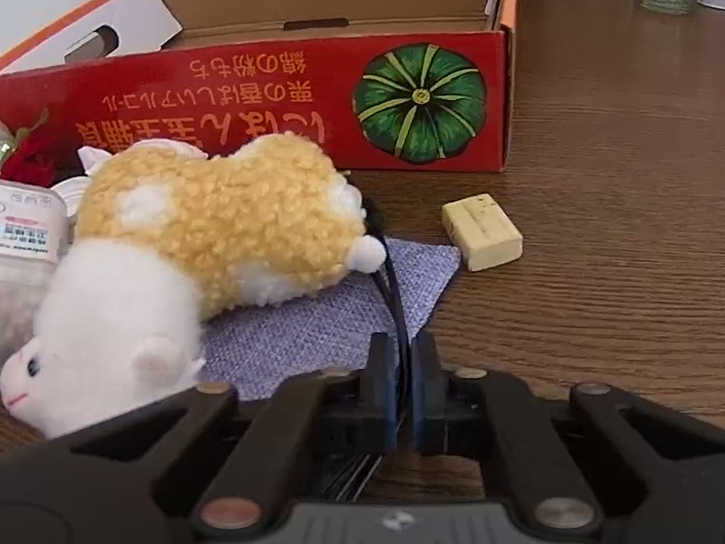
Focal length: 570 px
the small yellow block located at (481,231) physical width ... 0.023 m
depth order the red cardboard box located at (380,51) vs the plush sheep located at (185,238) - farther ... The red cardboard box
